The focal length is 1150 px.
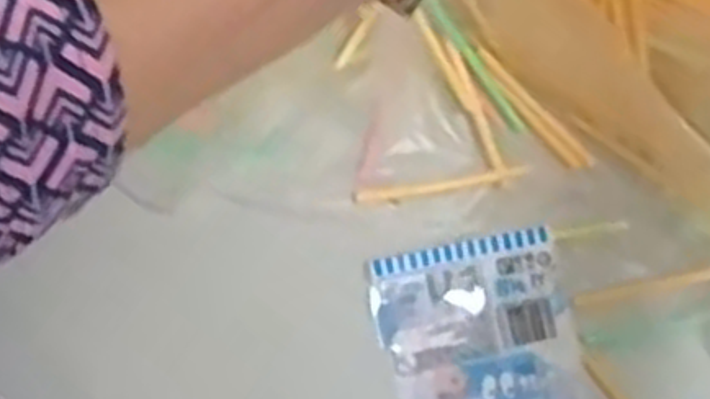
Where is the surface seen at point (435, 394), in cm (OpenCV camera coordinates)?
(2.9, 7.0, 41.0)

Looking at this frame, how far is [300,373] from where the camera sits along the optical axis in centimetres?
41.0

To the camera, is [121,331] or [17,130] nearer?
[17,130]

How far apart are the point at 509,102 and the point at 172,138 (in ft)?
0.42

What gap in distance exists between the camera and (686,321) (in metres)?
0.42

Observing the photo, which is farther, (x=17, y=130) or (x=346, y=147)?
(x=346, y=147)

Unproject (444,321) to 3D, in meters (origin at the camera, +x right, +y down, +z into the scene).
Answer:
(0.032, 0.044, 0.417)

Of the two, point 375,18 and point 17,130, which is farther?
point 375,18

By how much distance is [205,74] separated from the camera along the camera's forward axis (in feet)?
1.10

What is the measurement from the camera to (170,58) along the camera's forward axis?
323mm

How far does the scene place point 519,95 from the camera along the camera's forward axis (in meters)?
0.44

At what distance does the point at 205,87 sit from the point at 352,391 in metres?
0.13

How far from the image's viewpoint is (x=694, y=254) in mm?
419

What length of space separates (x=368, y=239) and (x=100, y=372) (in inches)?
4.26

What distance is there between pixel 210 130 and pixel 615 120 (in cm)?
15.3

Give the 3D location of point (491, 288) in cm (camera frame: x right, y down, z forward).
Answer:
(5.0, 3.3, 42.2)

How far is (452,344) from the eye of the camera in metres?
0.42

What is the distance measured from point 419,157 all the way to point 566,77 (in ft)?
0.21

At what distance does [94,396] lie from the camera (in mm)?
398

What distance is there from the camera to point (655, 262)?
1.382 feet
